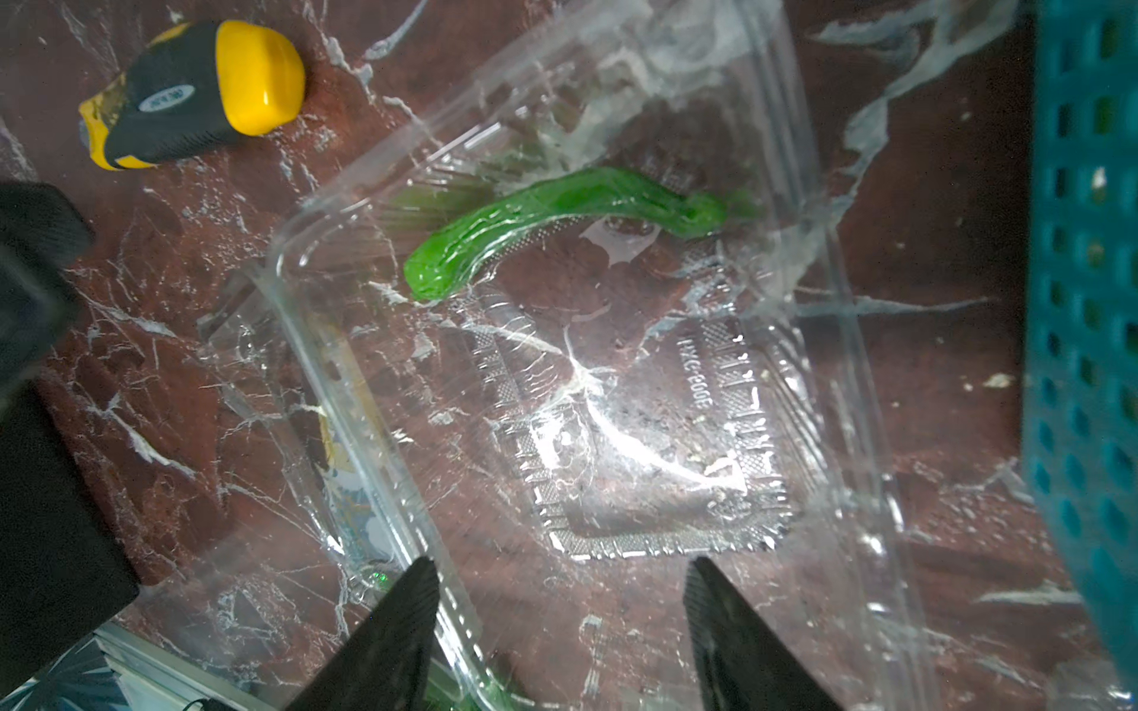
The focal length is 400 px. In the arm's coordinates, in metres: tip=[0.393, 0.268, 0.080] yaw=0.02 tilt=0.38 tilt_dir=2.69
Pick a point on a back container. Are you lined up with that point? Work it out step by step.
Back container: pixel (582, 423)
Going straight down, the gripper lands at: (618, 440)
Offset right in the image ≈ -0.015 m
Offset up in the image ≈ 0.004 m
Image right, in the arm's axes = (cos(yaw), sin(yaw)) = (cos(0.02), sin(0.02)) = (1.000, 0.020)
Image up, in the arm's axes = (-sin(yaw), cos(yaw)) = (-0.020, 1.000)
Move = offset right × image right + offset up × image up = -0.015 × (1.000, 0.020) + 0.004 × (-0.020, 1.000) = (-0.015, 0.004) m
Target = tip + move = (0.393, 0.268) + (-0.015, 0.004) = (0.378, 0.272) m
Length of the move = √((-0.015)² + 0.004²) = 0.016 m
Lined up (within 0.02 m)? 0.016 < 0.02, so yes
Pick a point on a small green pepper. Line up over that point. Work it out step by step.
Small green pepper: pixel (594, 191)
Going straight down, the gripper lands at: (618, 440)
Offset right in the image ≈ -0.010 m
Offset up in the image ≈ 0.083 m
Image right, in the arm's axes = (cos(yaw), sin(yaw)) = (cos(0.02), sin(0.02)) = (1.000, 0.020)
Image up, in the arm's axes = (-sin(yaw), cos(yaw)) = (-0.020, 1.000)
Move = offset right × image right + offset up × image up = -0.010 × (1.000, 0.020) + 0.083 × (-0.020, 1.000) = (-0.012, 0.083) m
Target = tip + move = (0.393, 0.268) + (-0.012, 0.083) = (0.381, 0.351) m
Length of the move = √((-0.012)² + 0.083²) = 0.084 m
Lined up to begin with (within 0.02 m)? 0.084 ≥ 0.02, so no
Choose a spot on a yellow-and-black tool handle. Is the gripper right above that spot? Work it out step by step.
Yellow-and-black tool handle: pixel (211, 87)
Going straight down, the gripper lands at: (618, 440)
Offset right in the image ≈ -0.149 m
Offset up in the image ≈ 0.117 m
Image right, in the arm's axes = (cos(yaw), sin(yaw)) = (cos(0.02), sin(0.02)) = (1.000, 0.020)
Image up, in the arm's axes = (-sin(yaw), cos(yaw)) = (-0.020, 1.000)
Move = offset right × image right + offset up × image up = -0.149 × (1.000, 0.020) + 0.117 × (-0.020, 1.000) = (-0.151, 0.114) m
Target = tip + move = (0.393, 0.268) + (-0.151, 0.114) = (0.242, 0.382) m
Length of the move = √((-0.151)² + 0.114²) = 0.189 m
Lined up (within 0.02 m)? 0.189 ≥ 0.02, so no
